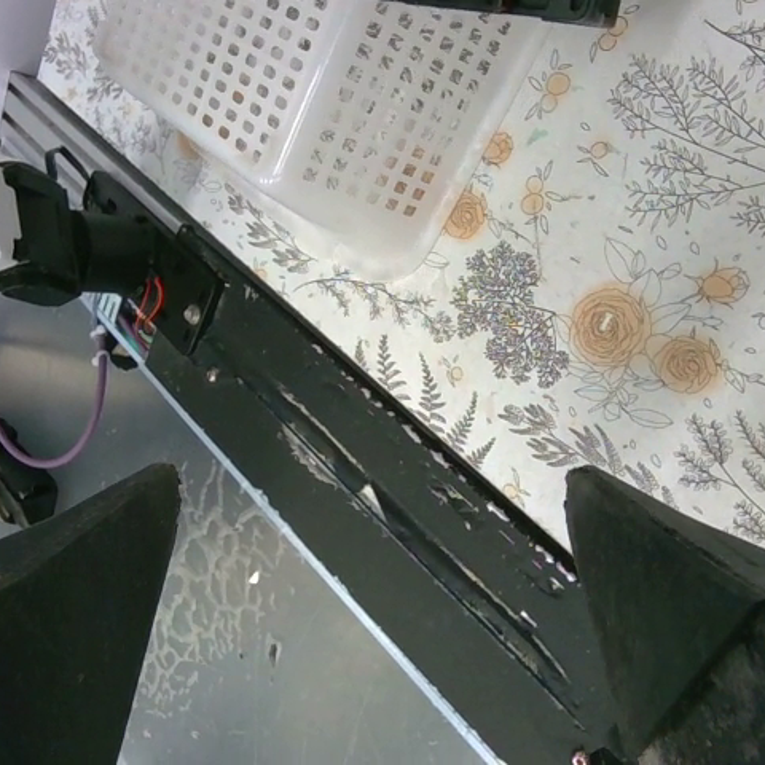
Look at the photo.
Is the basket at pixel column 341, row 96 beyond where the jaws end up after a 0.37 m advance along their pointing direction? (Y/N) N.
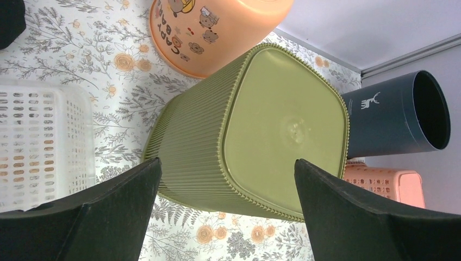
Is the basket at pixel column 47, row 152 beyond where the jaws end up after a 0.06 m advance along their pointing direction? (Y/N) Y.
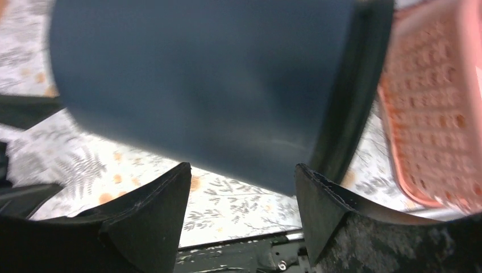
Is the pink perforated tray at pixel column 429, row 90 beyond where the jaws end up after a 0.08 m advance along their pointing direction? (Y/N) Y.
